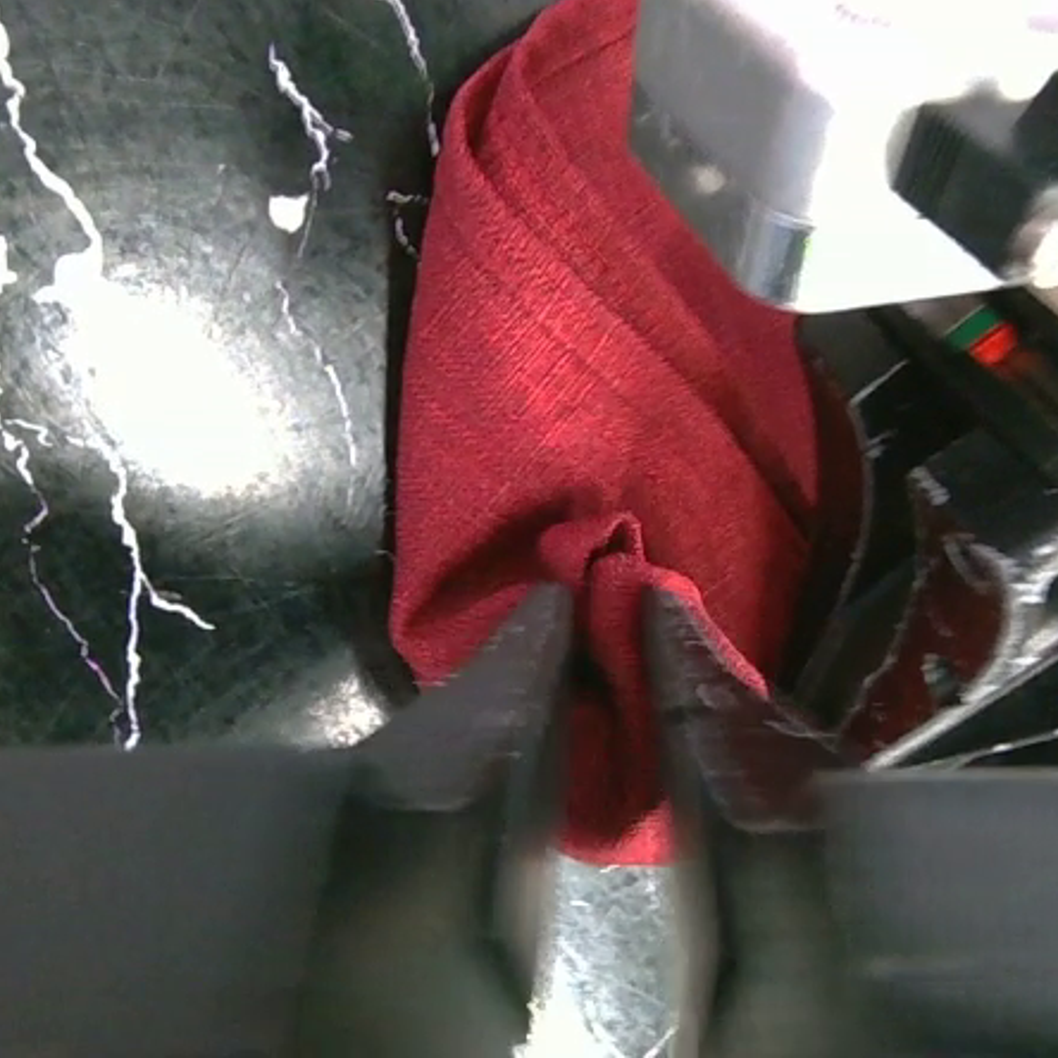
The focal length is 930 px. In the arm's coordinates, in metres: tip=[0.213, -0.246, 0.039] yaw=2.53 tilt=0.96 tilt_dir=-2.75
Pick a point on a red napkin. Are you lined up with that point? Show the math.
Red napkin: at (608, 415)
Going straight down, the gripper lands at: (613, 615)
Gap right in the picture: about 0.005 m
Gap up in the picture: about 0.031 m
Picture right, in the arm's axes = (cos(yaw), sin(yaw)) = (cos(2.53), sin(2.53)) = (-0.819, 0.574)
Picture up, in the arm's axes = (-sin(yaw), cos(yaw)) = (-0.574, -0.819)
Move = gap right * picture right + gap up * picture up = 0.005 * (-0.819, 0.574) + 0.031 * (-0.574, -0.819) = (-0.022, -0.023) m
New position = tip + move = (0.213, -0.246) + (-0.022, -0.023) = (0.191, -0.269) m
Length of the move = sqrt((-0.022)^2 + (-0.023)^2) = 0.032 m
Lined up (within 0.02 m)? 0.032 >= 0.02, so no
